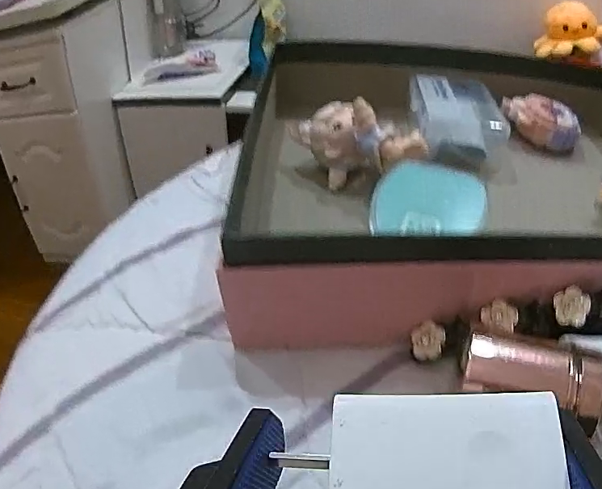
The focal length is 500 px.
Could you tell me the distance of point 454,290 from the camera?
0.19 meters

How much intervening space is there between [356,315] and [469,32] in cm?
129.7

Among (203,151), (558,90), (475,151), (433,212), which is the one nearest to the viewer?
(433,212)

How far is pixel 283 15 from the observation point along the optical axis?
126.6 cm

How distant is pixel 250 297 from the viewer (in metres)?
0.19

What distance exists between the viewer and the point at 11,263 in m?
1.36

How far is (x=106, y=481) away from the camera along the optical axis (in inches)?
6.43

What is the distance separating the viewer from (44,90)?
98.9 cm

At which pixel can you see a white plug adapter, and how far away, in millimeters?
(448,484), 84 millimeters

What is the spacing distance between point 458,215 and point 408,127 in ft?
0.53

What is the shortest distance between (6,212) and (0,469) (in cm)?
168.5

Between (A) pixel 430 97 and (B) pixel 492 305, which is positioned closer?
(B) pixel 492 305

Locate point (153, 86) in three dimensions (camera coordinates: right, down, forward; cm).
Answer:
(-38.3, -39.5, 117.5)

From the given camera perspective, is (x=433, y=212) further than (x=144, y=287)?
No

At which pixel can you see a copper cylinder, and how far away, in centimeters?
(532, 370), 15.2 centimeters

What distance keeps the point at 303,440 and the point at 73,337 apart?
122mm

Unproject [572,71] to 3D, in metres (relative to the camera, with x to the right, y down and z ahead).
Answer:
(0.217, -0.150, 0.352)

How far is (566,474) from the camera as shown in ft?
0.27

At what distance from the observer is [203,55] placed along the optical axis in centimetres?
120.7
